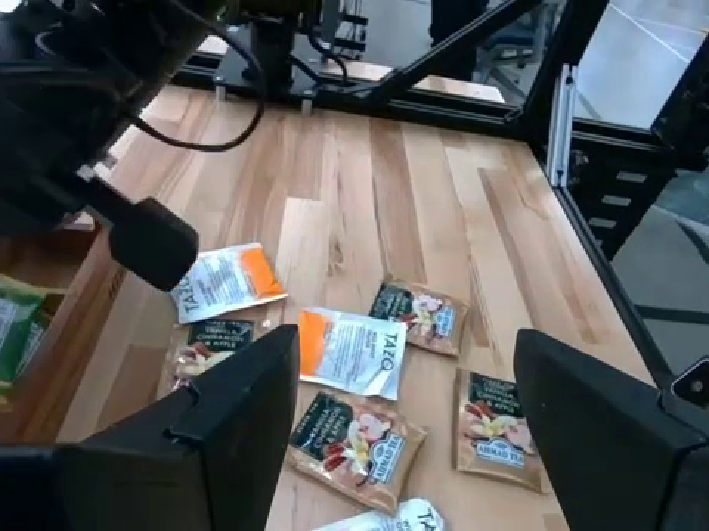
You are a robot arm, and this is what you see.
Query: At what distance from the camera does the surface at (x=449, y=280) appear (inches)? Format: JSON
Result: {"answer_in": 16.8}
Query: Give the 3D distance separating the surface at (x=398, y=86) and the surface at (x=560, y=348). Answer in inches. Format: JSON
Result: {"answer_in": 22.7}
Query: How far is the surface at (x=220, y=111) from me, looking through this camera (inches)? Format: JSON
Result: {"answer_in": 22.7}
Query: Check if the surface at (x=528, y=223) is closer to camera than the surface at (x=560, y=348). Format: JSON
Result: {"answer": false}
